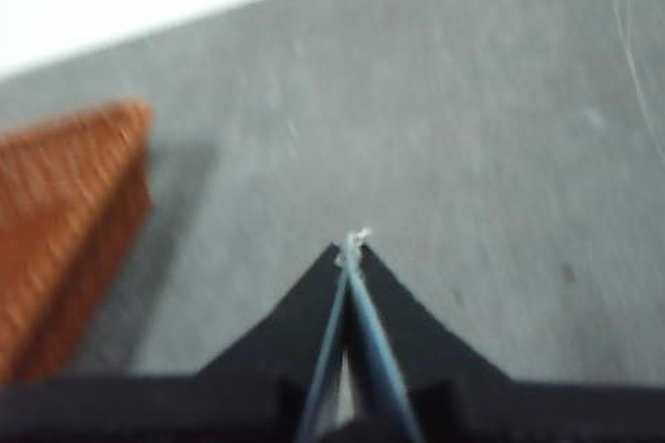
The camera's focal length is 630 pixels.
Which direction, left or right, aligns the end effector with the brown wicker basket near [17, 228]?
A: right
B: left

B

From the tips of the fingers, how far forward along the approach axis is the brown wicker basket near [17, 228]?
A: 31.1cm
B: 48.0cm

A

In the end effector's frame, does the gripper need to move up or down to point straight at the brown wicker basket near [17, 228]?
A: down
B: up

A

